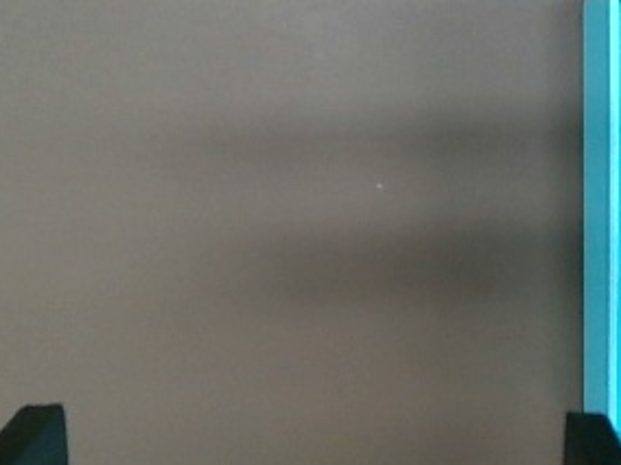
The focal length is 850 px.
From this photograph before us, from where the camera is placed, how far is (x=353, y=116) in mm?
539

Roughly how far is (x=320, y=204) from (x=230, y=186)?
5.9 cm

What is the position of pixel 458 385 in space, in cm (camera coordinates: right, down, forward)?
(10.1, 10.3, 58.5)

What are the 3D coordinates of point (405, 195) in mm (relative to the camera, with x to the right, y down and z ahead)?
(62, -25, 551)

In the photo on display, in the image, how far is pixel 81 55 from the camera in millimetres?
543

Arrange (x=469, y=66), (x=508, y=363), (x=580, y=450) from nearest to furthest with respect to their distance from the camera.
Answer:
1. (x=580, y=450)
2. (x=469, y=66)
3. (x=508, y=363)

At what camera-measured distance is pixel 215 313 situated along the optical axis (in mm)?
585

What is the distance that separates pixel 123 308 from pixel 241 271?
84 mm

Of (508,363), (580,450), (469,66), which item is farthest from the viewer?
(508,363)

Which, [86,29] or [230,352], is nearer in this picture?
[86,29]

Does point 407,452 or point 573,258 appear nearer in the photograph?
point 573,258

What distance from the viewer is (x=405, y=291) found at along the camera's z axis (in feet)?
1.867

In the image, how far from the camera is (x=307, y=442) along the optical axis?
1.986 ft

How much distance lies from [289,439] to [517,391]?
0.522 ft

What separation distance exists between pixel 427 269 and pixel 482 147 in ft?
0.293

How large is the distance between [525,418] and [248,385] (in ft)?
0.625

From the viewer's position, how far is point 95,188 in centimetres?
56.7

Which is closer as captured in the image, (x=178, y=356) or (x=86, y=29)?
(x=86, y=29)

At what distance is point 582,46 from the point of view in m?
0.511

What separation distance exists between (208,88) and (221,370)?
19.2 centimetres

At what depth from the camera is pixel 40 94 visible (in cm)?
55.2

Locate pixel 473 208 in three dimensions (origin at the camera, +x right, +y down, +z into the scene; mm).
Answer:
(107, -16, 549)

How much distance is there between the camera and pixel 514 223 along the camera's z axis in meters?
0.550
